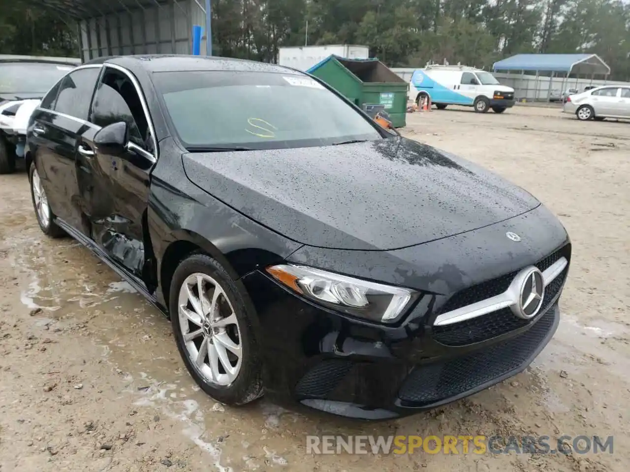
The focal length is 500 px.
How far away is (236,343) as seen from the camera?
87.4 inches

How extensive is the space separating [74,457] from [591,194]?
22.8 feet

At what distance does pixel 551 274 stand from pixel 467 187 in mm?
590

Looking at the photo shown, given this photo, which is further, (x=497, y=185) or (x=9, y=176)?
(x=9, y=176)

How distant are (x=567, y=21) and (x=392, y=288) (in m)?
79.7

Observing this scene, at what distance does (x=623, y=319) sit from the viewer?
3355 mm

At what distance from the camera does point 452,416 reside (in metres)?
2.35

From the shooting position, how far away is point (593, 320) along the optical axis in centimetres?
334

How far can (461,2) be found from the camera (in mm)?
64625

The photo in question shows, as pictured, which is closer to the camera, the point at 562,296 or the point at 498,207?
the point at 498,207

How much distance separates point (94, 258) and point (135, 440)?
2.35 meters

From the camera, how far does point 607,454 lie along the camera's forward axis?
7.11 ft

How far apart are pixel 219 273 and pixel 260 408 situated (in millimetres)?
713

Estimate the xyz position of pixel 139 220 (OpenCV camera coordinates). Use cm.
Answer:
(-96, -9, 273)

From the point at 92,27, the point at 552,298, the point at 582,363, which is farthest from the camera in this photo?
the point at 92,27

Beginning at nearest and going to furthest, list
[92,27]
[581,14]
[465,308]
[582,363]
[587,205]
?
[465,308] < [582,363] < [587,205] < [92,27] < [581,14]

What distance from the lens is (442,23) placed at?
58156 millimetres

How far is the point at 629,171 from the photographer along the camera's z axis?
8664 millimetres

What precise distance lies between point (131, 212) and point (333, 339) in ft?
5.10

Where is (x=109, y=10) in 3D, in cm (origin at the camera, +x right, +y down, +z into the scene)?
(-901, -987, 2191)

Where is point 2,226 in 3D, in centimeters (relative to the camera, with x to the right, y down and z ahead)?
(-307, -9, 492)

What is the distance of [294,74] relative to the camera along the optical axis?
142 inches

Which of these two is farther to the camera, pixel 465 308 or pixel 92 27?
pixel 92 27
